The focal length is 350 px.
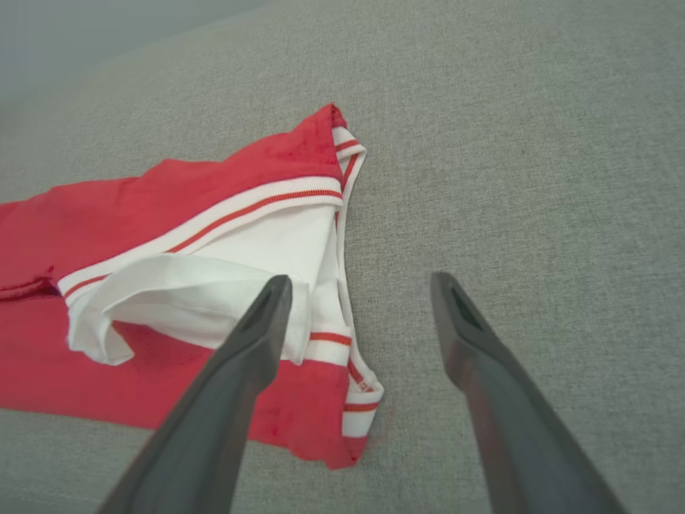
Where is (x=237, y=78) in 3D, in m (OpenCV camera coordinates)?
(-0.084, -0.144, 0.283)

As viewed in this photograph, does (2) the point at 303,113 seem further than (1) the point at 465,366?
Yes

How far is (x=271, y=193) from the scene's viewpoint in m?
0.174

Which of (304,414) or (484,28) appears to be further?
(484,28)

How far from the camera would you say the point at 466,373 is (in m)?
0.079

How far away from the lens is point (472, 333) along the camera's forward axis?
3.18 inches

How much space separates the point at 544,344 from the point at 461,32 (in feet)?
0.709

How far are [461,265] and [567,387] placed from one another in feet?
0.209

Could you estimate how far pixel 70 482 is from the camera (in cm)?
19.3

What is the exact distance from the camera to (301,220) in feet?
0.564

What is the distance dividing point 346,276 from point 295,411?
0.065 m

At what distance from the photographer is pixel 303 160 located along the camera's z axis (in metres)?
0.183

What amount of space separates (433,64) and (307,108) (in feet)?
0.288

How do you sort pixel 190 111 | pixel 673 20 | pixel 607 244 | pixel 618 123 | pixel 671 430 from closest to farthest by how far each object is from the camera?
1. pixel 671 430
2. pixel 607 244
3. pixel 618 123
4. pixel 673 20
5. pixel 190 111

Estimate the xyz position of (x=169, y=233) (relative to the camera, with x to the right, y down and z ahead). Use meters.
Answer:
(-0.092, -0.012, 0.189)

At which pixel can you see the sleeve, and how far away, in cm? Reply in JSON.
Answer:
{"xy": [227, 271], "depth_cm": 13.9}

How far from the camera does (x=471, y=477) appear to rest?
0.443 ft

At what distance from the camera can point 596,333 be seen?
0.452 ft
